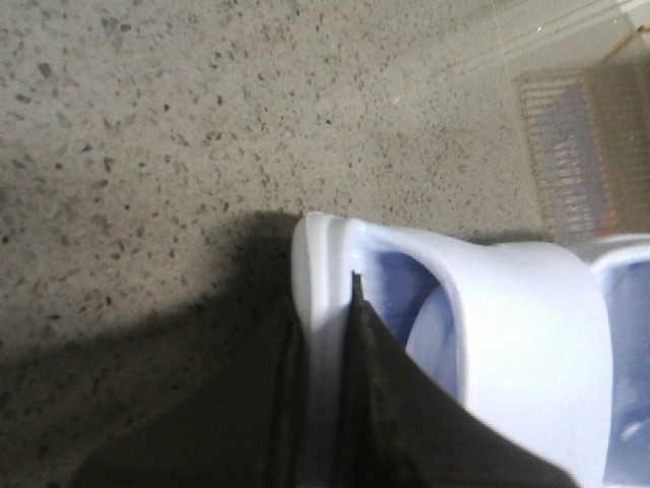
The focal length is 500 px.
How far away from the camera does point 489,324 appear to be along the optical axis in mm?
148

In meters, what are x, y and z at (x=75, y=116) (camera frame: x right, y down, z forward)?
(-0.056, -0.023, 0.112)

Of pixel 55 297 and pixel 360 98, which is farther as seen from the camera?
pixel 360 98

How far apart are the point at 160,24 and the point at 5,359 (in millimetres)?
90

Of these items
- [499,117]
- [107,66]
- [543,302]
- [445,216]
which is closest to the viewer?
[107,66]

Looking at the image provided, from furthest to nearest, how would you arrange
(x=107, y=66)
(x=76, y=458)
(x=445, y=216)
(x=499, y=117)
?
(x=499, y=117) → (x=445, y=216) → (x=107, y=66) → (x=76, y=458)

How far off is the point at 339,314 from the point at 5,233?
71mm

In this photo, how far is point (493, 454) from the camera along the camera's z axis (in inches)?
2.47

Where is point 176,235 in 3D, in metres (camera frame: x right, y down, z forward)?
(-0.037, 0.004, 0.125)

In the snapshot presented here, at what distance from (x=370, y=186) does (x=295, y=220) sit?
47 millimetres

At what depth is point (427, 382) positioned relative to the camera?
3.34 inches

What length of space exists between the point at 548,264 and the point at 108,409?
0.514ft

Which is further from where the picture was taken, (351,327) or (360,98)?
(360,98)

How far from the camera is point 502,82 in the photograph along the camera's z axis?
0.336 m

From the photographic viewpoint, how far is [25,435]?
0.305ft

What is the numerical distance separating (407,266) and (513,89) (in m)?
0.239

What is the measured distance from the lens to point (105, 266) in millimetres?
110

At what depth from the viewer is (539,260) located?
18.9 cm

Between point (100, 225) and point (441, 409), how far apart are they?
3.20 inches

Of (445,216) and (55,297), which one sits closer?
(55,297)

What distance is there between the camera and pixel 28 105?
105 mm

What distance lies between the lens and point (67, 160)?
0.109 meters

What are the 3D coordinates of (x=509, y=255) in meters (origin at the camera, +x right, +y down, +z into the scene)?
(0.066, 0.012, 0.181)
